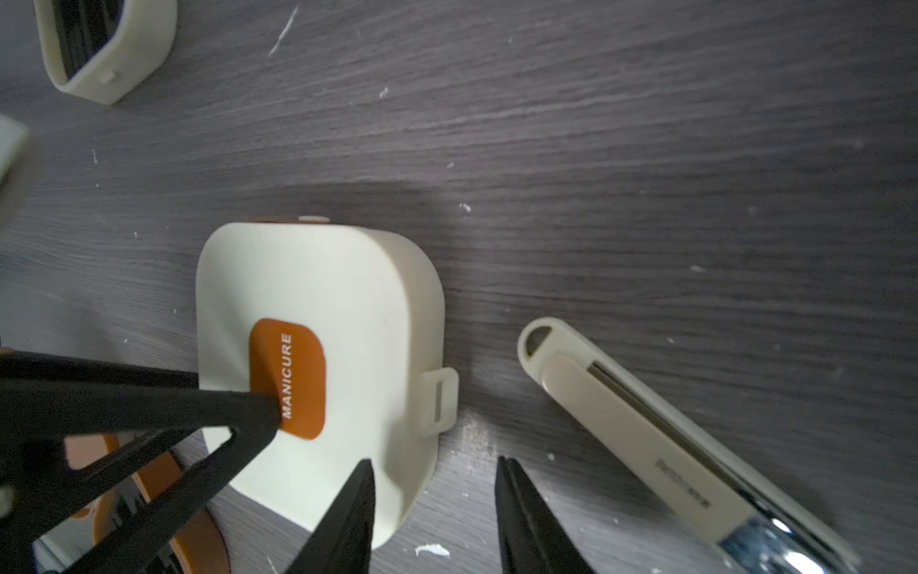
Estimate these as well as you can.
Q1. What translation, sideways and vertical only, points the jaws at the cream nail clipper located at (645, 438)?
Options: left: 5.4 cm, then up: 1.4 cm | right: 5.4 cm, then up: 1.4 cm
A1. right: 5.4 cm, then up: 1.4 cm

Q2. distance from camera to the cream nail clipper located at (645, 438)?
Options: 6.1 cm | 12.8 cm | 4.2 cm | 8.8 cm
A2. 8.8 cm

